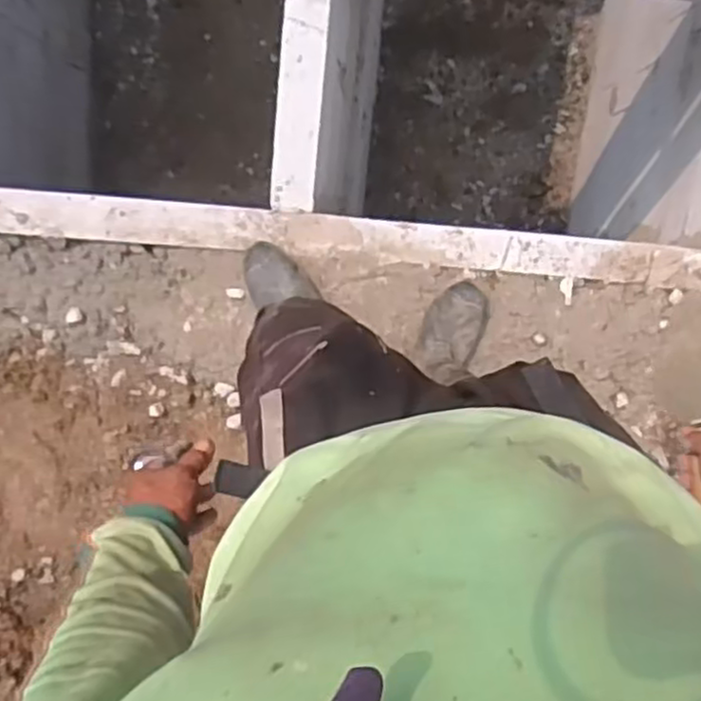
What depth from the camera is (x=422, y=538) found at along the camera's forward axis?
0.991ft

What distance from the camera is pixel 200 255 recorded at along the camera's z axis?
4.432 ft

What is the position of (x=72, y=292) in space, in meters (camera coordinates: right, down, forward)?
(-0.473, -0.096, 1.359)

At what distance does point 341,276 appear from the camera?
1321 mm

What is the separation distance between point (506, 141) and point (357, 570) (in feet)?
8.550

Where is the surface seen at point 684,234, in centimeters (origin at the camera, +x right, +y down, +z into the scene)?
(78.0, -26.9, 160.1)

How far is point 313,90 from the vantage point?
1280 millimetres

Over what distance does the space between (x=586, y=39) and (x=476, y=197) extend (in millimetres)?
663

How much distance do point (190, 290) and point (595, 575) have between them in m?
1.162

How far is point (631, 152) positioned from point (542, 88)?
70.5 centimetres

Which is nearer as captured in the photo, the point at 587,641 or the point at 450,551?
the point at 587,641

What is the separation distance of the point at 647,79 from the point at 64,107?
1.769 meters

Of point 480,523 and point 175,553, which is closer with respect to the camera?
point 480,523

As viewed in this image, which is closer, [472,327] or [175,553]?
[175,553]

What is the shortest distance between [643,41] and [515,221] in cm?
84.6

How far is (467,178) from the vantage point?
270.9cm

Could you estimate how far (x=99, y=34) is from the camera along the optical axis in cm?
263.5

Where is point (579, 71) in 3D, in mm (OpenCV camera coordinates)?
(833, -999, 2569)

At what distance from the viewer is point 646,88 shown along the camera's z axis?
196.0cm

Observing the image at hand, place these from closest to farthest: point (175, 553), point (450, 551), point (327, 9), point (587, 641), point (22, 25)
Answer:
point (587, 641), point (450, 551), point (175, 553), point (327, 9), point (22, 25)

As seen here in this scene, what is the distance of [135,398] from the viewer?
1.357 meters

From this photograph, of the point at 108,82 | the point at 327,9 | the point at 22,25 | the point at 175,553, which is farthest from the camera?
the point at 108,82

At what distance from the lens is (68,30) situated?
2.487m
